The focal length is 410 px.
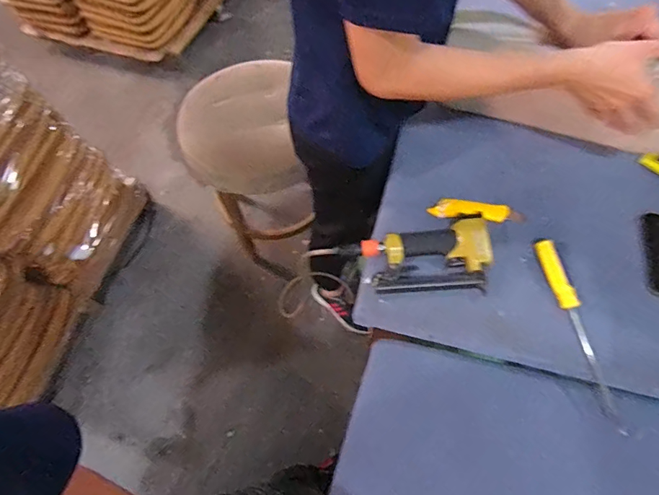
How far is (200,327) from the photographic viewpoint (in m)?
1.60

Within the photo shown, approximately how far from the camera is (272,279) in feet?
5.25

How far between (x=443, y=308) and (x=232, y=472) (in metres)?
1.03

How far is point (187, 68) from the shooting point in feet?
8.09

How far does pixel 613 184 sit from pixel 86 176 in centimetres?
157.6

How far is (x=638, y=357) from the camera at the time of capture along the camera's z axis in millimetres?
628

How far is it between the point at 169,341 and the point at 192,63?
1.72 m

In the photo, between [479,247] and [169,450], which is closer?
[479,247]

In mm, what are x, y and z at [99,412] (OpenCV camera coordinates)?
(-804, 577, 1435)

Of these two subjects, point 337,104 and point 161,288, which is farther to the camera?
point 161,288

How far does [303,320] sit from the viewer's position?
1.53 metres

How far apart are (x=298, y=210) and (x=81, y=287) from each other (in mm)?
896

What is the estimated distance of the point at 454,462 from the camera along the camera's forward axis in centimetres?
58.8

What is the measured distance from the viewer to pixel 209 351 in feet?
4.99

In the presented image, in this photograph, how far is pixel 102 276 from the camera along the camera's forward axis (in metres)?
1.61

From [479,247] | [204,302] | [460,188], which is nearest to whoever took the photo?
[479,247]

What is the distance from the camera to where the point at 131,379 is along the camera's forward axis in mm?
1510

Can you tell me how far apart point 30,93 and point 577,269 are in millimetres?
1559

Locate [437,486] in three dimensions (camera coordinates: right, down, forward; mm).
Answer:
(152, 337, 577)

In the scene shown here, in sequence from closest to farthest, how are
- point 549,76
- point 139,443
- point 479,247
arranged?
point 549,76 < point 479,247 < point 139,443

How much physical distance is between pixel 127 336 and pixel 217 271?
415mm

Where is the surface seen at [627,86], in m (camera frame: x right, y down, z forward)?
(0.391, -0.211, 0.538)

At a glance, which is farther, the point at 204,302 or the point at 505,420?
the point at 204,302
